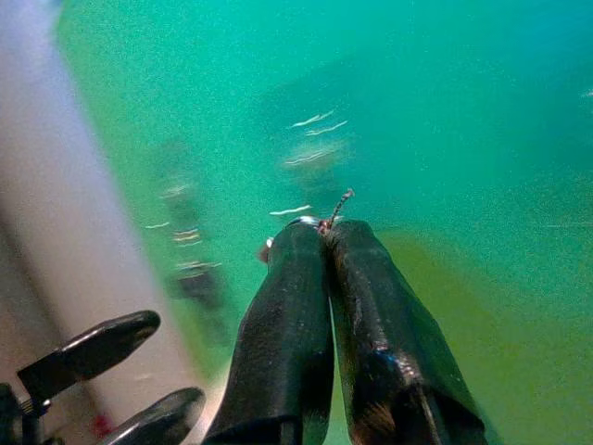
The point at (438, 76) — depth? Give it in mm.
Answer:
96 millimetres.
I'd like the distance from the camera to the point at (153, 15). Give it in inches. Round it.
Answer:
7 inches.
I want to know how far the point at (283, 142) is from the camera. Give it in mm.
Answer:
137 millimetres.
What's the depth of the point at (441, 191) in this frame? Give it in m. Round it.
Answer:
0.11 metres.
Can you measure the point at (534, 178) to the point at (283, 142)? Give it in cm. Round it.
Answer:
8 centimetres.
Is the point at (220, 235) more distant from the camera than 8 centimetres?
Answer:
Yes.
